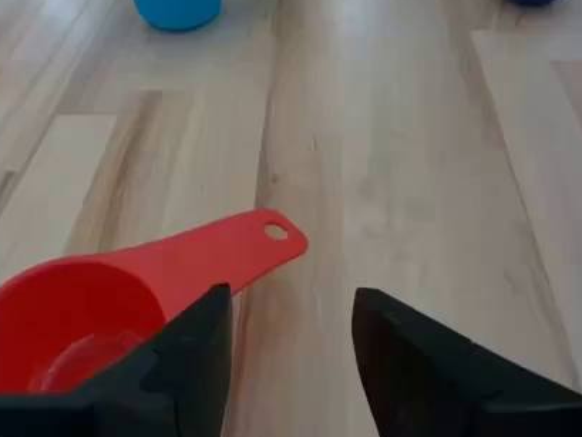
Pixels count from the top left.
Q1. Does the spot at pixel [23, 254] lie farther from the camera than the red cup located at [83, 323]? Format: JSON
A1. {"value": true}

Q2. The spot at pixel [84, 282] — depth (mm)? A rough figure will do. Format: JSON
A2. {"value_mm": 172}

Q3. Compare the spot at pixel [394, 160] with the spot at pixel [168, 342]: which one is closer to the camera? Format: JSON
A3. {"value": "spot at pixel [168, 342]"}

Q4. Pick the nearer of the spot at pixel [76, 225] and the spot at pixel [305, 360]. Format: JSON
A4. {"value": "spot at pixel [305, 360]"}

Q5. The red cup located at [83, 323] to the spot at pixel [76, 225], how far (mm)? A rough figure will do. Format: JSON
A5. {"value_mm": 70}

